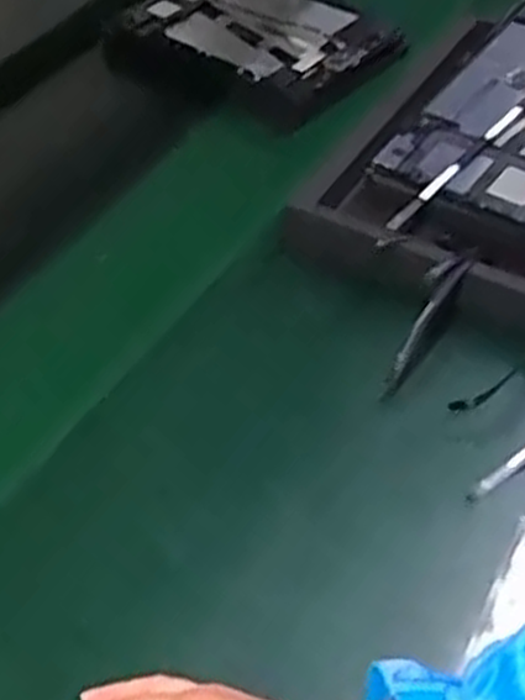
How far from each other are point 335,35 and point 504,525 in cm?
46.2

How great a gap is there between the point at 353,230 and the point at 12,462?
268 mm

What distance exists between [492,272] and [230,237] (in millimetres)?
207

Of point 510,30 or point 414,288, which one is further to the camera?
point 510,30

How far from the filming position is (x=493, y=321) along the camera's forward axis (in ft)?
1.90

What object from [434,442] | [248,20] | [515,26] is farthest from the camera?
[248,20]

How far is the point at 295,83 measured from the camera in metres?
0.78

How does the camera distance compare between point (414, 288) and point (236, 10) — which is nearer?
point (414, 288)

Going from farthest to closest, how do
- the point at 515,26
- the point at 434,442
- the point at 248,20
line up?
the point at 248,20 → the point at 515,26 → the point at 434,442

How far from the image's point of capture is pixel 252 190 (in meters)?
0.70

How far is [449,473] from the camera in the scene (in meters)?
0.55

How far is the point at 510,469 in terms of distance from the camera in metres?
0.54

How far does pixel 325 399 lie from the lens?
22.68 inches

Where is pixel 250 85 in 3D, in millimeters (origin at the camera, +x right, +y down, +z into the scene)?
(-10, -219, 785)

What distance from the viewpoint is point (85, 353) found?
66.9 cm

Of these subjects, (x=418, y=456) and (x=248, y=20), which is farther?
(x=248, y=20)

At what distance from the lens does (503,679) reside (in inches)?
15.90

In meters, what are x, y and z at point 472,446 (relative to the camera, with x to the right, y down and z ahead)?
(0.114, 0.051, 0.550)

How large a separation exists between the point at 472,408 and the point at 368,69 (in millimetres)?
346

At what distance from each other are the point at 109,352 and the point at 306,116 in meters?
0.26

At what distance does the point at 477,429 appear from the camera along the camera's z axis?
21.80 inches

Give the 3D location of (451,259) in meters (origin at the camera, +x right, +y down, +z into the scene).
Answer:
(0.113, -0.055, 0.594)

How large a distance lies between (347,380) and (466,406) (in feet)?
0.22
